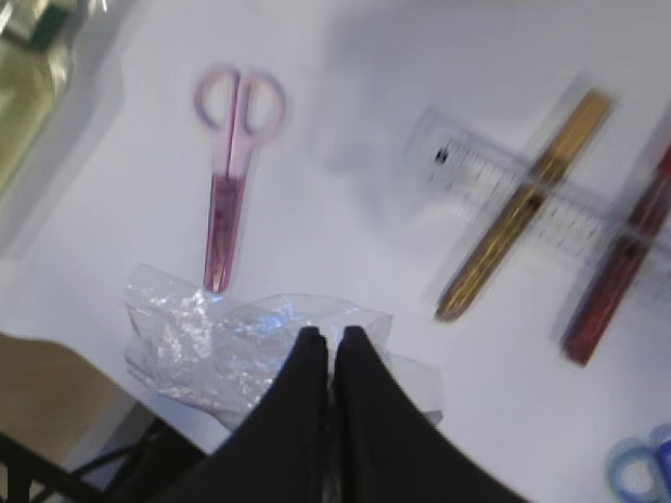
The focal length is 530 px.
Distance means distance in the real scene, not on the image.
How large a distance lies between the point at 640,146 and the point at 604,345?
9.7 centimetres

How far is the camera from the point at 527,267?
26.6cm

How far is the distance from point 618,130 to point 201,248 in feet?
0.728

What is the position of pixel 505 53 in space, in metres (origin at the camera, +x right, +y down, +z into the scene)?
(0.078, -0.091, 0.242)

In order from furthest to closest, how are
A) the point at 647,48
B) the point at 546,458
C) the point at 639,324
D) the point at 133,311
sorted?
the point at 133,311, the point at 546,458, the point at 639,324, the point at 647,48

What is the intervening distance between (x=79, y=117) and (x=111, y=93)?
26mm

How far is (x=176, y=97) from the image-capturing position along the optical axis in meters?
0.287

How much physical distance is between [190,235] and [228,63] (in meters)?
0.099

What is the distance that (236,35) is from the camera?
10.61 inches

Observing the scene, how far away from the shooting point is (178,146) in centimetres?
29.5

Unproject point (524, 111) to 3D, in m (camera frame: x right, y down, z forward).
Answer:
(0.087, -0.065, 0.244)

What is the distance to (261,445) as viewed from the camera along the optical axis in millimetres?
75

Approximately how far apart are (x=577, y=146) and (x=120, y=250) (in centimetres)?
25.7

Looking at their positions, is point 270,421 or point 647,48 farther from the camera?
point 647,48

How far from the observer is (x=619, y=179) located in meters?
0.242

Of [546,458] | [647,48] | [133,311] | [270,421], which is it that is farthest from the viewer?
[133,311]

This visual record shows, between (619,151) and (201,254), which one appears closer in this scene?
(619,151)

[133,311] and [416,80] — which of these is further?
[133,311]

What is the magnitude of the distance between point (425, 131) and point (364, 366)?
18.5 centimetres

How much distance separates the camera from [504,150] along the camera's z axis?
0.819 ft

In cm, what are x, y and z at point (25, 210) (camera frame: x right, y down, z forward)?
(-19.3, -2.5, 33.2)

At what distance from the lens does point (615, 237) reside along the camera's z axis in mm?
250

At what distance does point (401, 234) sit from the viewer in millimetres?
277
